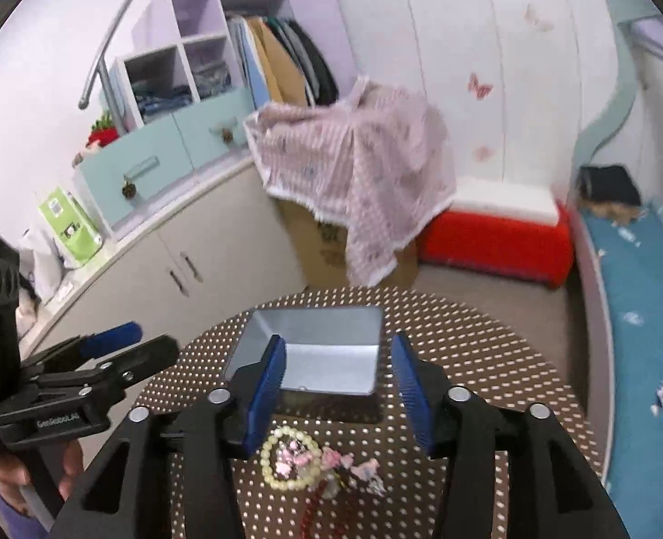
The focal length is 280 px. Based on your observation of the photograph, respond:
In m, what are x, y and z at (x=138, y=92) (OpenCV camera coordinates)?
(-0.674, -0.622, 0.655)

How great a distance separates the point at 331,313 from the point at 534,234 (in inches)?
44.19

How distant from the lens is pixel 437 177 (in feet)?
3.707

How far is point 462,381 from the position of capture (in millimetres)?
243

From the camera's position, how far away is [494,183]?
47.44 inches

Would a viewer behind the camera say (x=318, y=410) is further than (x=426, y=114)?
No

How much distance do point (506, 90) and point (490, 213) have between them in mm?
625

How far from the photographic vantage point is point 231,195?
94.9 cm

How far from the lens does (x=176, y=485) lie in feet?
0.664

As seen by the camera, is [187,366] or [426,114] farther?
[426,114]

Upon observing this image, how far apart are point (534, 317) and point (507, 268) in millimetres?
273

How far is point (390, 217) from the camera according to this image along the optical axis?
90.9 centimetres

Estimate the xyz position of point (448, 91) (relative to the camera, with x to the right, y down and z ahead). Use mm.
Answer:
(566, -874, 1082)

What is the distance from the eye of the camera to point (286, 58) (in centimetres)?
97.9

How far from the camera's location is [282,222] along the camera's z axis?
1186 millimetres

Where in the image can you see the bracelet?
(291, 459)

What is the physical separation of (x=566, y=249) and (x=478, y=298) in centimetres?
49.5

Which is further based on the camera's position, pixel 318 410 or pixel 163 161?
pixel 163 161
